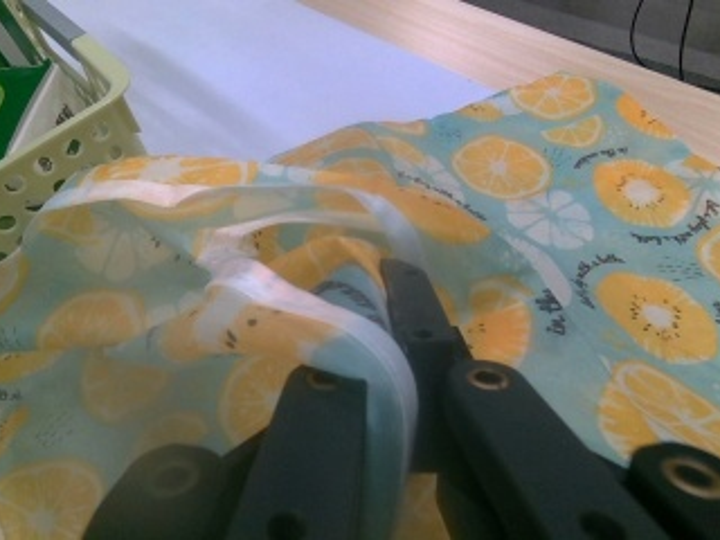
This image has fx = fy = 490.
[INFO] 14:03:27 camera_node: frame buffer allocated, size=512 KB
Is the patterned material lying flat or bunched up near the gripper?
It is bunched up and folded near the gripper.
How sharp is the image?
Slightly soft and grainy.
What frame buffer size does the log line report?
The log line reports a frame buffer size of 512 KB.
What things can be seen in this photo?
A fruit-print cloth item, dark gripper fingers, a pale green basket with holes, a white surface, a light wood-look surface and some dark cables are in view.
Depth estimate for the surface at (633,167), please. Give it in mm.
271
Give me the range from the camera to the fabric at (577,212). Give it in mm.
256
does the camera sit more than 92 millimetres from the surface at (660,311)
(Y/N)
Y
Depth-wise, how much farther is the surface at (604,46) than the surface at (613,352)? Give it in mm.
1124
